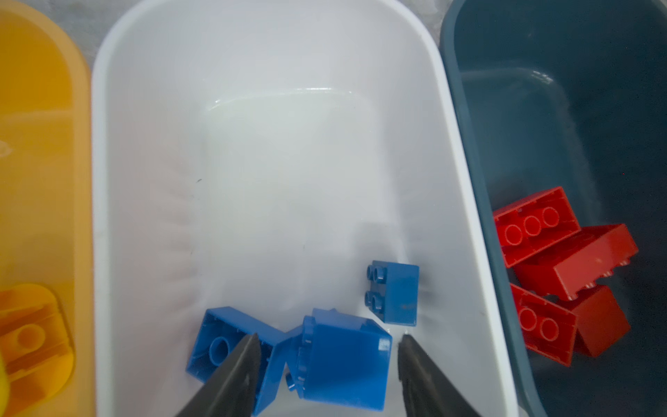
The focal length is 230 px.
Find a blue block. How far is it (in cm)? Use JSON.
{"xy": [390, 299], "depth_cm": 13.3}
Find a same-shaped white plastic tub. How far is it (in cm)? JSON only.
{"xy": [279, 160], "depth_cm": 16.9}
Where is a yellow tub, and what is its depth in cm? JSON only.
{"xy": [59, 162], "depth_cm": 15.1}
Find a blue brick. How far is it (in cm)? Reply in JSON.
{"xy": [228, 325], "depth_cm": 12.9}
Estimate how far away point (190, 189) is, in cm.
15.6
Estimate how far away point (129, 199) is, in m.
0.105
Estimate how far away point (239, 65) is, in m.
0.148
